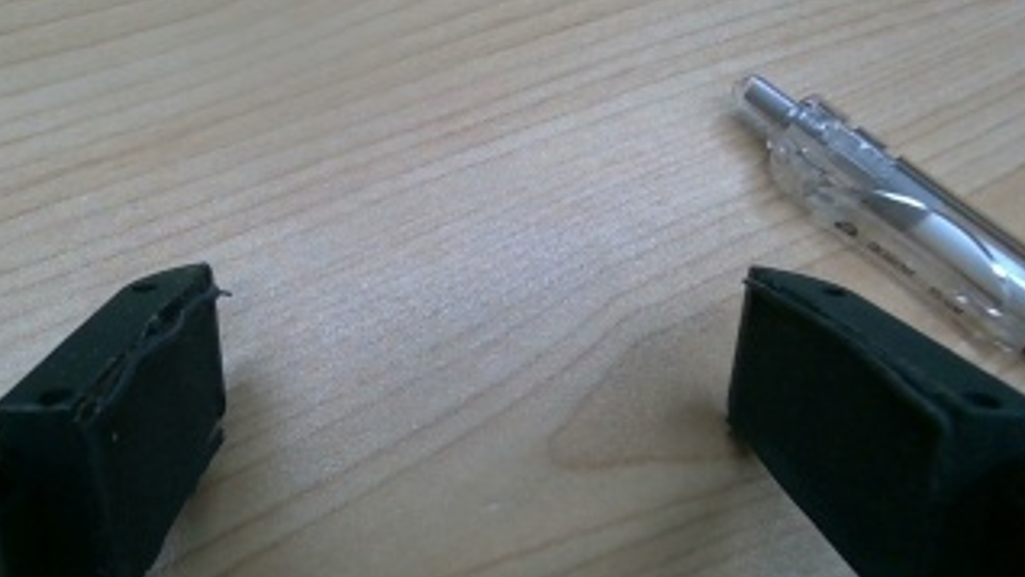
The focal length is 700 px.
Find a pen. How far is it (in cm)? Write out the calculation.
Position in the image: (933, 243)
Edge pixels: (890, 269), (946, 190)
Span in the image = sqrt((946 - 890)^2 + (269 - 190)^2) = 97 px
Real span ≈ 1.5 cm
Distance from the camera = focal length * real span / span in the image = 700 * 1.5 / 97 = 10.8 cm
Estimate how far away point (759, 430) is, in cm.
9.2
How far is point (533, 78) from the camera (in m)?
0.14
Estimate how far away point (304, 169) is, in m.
0.12
